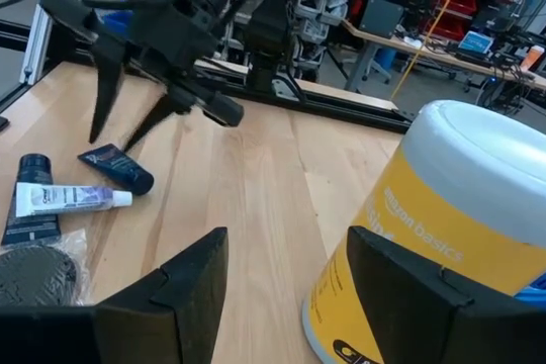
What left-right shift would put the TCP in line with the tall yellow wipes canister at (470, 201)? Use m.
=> Right by 0.095 metres.
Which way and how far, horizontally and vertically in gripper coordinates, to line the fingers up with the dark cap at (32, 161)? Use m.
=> Left by 0.241 metres / down by 0.041 metres.
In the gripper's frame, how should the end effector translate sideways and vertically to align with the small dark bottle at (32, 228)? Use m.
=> Left by 0.213 metres / down by 0.086 metres.
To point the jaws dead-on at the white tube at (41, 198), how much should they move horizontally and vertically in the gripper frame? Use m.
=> Left by 0.213 metres / down by 0.066 metres.
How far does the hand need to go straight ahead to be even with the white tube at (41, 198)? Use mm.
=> Around 186 millimetres.
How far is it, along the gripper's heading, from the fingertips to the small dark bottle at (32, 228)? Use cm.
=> Around 16.5 centimetres.
